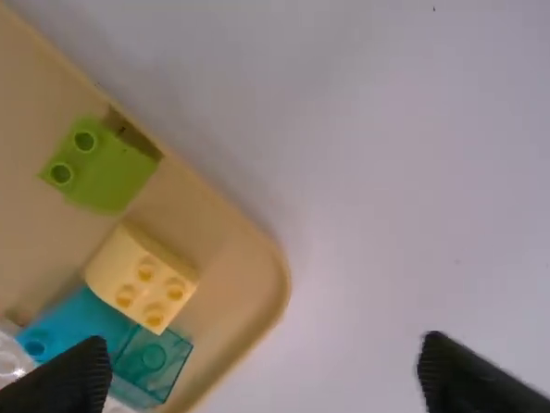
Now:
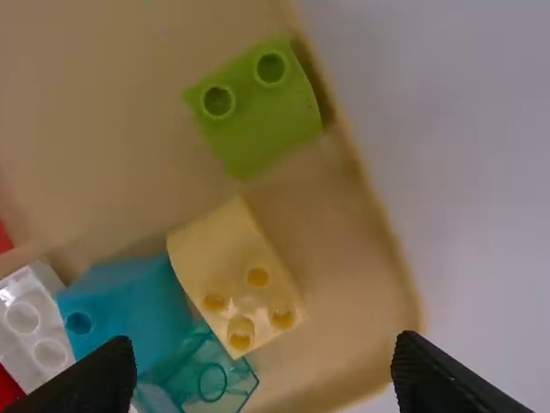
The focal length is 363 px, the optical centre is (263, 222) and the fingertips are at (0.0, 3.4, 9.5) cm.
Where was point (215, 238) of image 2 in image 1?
[113, 259]
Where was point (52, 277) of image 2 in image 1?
[12, 326]
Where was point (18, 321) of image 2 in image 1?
[3, 367]
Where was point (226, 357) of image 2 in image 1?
[159, 337]
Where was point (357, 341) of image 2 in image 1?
[251, 288]
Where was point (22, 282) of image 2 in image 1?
out of view
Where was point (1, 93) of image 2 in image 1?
out of view
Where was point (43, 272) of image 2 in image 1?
[5, 326]
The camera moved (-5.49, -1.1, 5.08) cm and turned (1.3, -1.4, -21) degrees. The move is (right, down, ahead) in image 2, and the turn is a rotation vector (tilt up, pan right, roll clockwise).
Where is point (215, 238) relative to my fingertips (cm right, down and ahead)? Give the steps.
In image 1: (113, 259)
Lens distortion: small
Without the rotation = (113, 259) rotated by (-1.3, 1.4, 21) degrees = (118, 213)
Parallax in x = 118 − 215 = -97 px
Pixels from centre = 118 − 263 = -145 px
Depth = (focal length × move right − pixels from centre × move ahead) ÷ parallax = (363 × (-5.49) − (-145) × 5.08) ÷ (-97) = (-1992.87 − (-736.6)) ÷ (-97) = -1256.27 ÷ (-97) = 13.0 cm
Right of the camera = (x − centre x) × depth ÷ focal length = (215 − 263) × 13.0 ÷ 363 = -1.7 cm
Down from the camera = (y − centre y) × depth ÷ focal length = (238 − 222) × 13.0 ÷ 363 = 0.6 cm
Offset = (right, down, depth) − fingertips = (-1.7, 0.6, 13.0) − (0.0, 3.4, 9.5) = (-1.7, -2.8, 3.5) cm
Between the fingers? no
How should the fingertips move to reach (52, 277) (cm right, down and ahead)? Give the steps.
In image 1: (12, 326)
Lens distortion: small
Without the rotation = (12, 326) rotated by (-1.3, 1.4, 21) degrees = (2, 239)
Parallax in x = 2 − 52 = -50 px
Pixels from centre = 2 − 263 = -261 px
Depth = (focal length × move right − pixels from centre × move ahead) ÷ parallax = (363 × (-5.49) − (-261) × 5.08) ÷ (-50) = (-1992.87 − (-1325.88)) ÷ (-50) = -666.99 ÷ (-50) = 13.3 cm
Right of the camera = (x − centre x) × depth ÷ focal length = (52 − 263) × 13.3 ÷ 363 = -7.7 cm
Down from the camera = (y − centre y) × depth ÷ focal length = (277 − 222) × 13.3 ÷ 363 = 2.0 cm
Offset = (right, down, depth) − fingertips = (-7.7, 2.0, 13.3) − (0.0, 3.4, 9.5) = (-7.7, -1.4, 3.8) cm
Between the fingers? no
